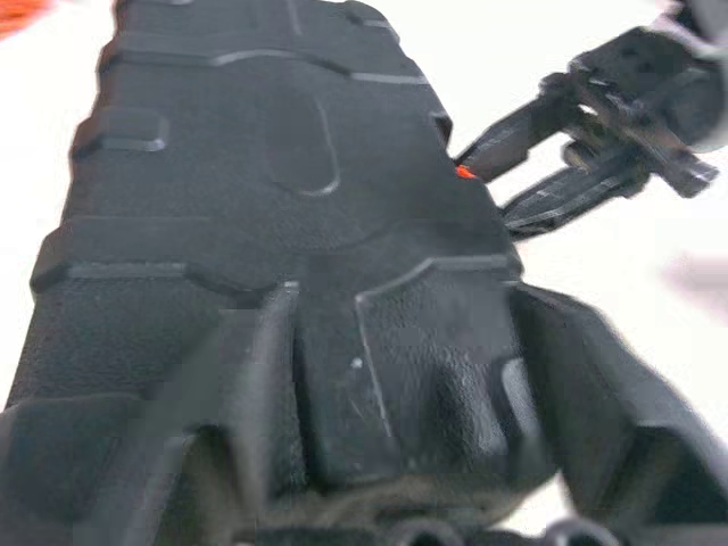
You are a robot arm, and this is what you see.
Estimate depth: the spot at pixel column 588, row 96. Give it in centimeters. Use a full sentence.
The distance from the camera to the spot at pixel column 588, row 96 is 18.5cm.
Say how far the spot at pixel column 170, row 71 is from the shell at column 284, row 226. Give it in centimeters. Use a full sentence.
The straight-line distance between the spot at pixel column 170, row 71 and the shell at column 284, row 226 is 8.1cm.
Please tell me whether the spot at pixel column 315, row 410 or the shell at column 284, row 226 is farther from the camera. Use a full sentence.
When the spot at pixel column 315, row 410 and the shell at column 284, row 226 are compared by camera distance, the farther is the shell at column 284, row 226.
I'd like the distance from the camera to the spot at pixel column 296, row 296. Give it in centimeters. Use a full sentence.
In camera coordinates, the spot at pixel column 296, row 296 has a depth of 10.8cm.
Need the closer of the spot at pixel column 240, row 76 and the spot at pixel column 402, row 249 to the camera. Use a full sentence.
Of the spot at pixel column 240, row 76 and the spot at pixel column 402, row 249, nearest the camera position is the spot at pixel column 402, row 249.
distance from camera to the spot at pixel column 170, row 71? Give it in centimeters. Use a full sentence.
From where the picture was taken, the spot at pixel column 170, row 71 is about 15.6cm away.
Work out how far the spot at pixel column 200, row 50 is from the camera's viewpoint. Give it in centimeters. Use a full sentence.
The z-distance from the camera to the spot at pixel column 200, row 50 is 16.9cm.
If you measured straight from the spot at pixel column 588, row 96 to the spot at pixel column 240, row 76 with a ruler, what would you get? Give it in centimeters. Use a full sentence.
Between the spot at pixel column 588, row 96 and the spot at pixel column 240, row 76, the distance is 14.0cm.
